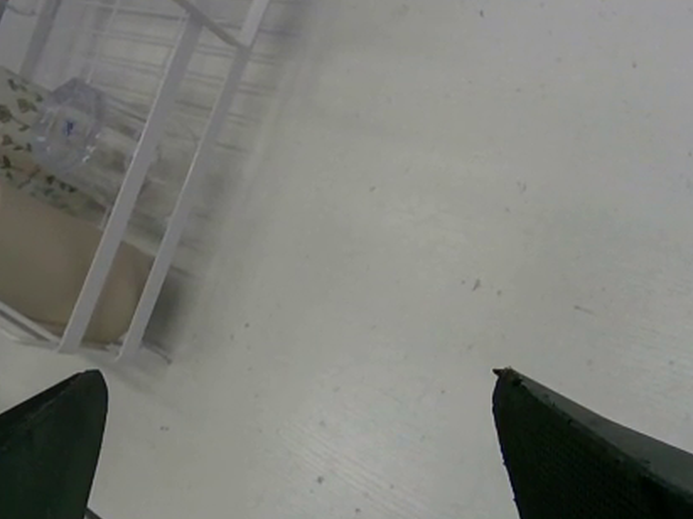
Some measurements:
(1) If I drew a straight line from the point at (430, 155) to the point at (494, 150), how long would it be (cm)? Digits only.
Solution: 4.2
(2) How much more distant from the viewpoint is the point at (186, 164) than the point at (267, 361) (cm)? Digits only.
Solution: 7.7
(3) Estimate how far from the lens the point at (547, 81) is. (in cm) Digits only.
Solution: 41.6
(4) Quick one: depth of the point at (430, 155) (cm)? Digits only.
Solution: 44.0
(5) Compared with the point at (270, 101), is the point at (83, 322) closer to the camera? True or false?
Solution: true
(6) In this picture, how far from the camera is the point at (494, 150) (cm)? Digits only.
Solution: 42.1
